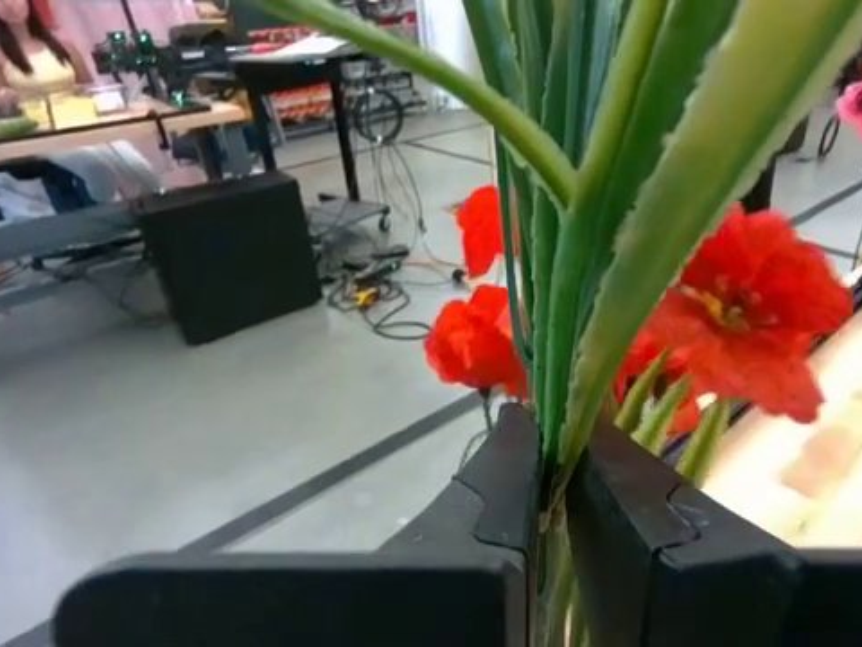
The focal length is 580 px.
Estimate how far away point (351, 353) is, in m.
2.29
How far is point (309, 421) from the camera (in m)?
1.93
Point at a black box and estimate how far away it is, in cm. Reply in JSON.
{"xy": [228, 252], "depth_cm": 230.5}
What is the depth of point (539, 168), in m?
0.08
